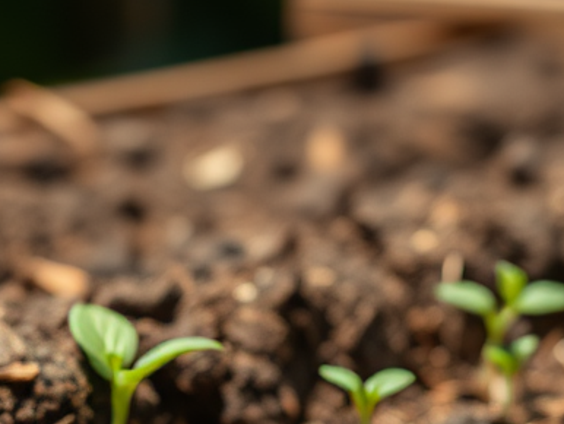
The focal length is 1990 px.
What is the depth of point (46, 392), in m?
0.553
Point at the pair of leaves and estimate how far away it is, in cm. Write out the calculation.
Location: (124, 344)
Opposite edges: (67, 328), (221, 348)
Apparent size = √((221 - 67)² + (348 - 328)²) = 155 px
Actual size ≈ 4.2 cm
Depth = focal length × actual size / apparent size = 1990 × 4.2 / 155 = 53.9 cm
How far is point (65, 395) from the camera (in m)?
0.555
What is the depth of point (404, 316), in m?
0.639
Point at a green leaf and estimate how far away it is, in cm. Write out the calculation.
Location: (171, 353)
Opposite edges: (133, 370), (214, 339)
Apparent size = √((214 - 133)² + (370 - 339)²) = 87 px
Actual size ≈ 2.3 cm
Depth = focal length × actual size / apparent size = 1990 × 2.3 / 87 = 52.6 cm
